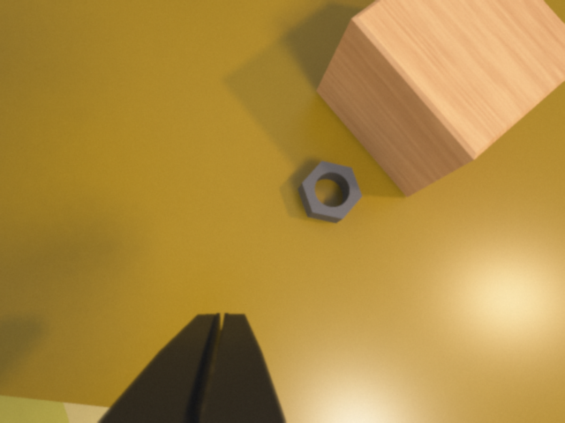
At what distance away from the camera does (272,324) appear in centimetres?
18.3

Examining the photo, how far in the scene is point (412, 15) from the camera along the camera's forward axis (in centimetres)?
15.1

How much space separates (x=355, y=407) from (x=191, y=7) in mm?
161

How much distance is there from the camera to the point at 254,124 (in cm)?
19.6

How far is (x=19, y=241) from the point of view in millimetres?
177

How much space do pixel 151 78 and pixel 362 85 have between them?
79mm

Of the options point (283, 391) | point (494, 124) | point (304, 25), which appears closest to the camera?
point (494, 124)

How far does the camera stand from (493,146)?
8.16 inches

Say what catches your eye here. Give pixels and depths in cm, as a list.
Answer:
- nut (339, 178): 18.9 cm
- cube (441, 79): 14.9 cm

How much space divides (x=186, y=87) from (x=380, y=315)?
111mm

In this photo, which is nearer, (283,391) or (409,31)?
(409,31)

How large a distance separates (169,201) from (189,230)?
0.042 feet

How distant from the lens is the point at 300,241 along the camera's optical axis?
0.622 feet

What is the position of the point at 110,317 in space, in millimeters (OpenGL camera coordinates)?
(-58, -36, -176)

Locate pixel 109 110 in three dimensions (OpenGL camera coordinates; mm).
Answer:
(-63, 37, -189)

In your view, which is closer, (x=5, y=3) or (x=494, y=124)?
(x=494, y=124)

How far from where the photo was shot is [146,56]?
195mm

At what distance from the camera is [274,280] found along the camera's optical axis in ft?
0.610
